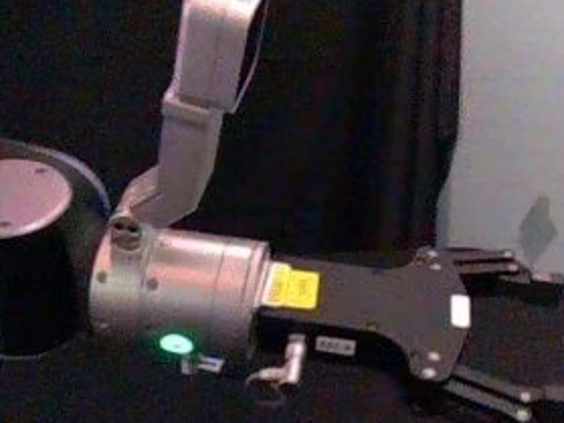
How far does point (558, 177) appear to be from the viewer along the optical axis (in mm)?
771

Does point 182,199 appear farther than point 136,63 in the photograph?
No

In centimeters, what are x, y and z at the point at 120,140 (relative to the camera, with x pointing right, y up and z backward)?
(-18.9, 8.3, -96.0)

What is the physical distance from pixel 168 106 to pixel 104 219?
107 mm

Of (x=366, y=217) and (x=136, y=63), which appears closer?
(x=136, y=63)

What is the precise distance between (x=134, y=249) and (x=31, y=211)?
0.160 ft

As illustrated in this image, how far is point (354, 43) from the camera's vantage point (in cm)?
98.8

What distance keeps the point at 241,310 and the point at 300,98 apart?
0.66m

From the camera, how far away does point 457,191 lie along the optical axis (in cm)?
99.0

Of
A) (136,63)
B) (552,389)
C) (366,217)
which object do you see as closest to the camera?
(552,389)

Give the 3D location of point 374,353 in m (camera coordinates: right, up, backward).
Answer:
(0.043, -0.064, -0.358)

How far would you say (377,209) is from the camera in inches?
40.17

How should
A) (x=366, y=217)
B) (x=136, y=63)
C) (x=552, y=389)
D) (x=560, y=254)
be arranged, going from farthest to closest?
(x=366, y=217) > (x=136, y=63) > (x=560, y=254) > (x=552, y=389)

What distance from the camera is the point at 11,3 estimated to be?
0.90 meters

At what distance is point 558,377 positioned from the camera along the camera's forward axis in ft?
1.93

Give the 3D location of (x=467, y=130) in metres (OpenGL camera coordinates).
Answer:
(0.227, 0.098, -0.957)

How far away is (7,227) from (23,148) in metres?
0.07

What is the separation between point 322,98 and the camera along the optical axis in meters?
0.99

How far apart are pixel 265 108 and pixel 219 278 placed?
0.64 meters

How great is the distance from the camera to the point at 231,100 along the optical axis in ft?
0.96

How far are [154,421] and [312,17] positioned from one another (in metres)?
0.60

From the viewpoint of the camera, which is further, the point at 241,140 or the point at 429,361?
the point at 241,140

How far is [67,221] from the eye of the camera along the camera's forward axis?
0.36 meters
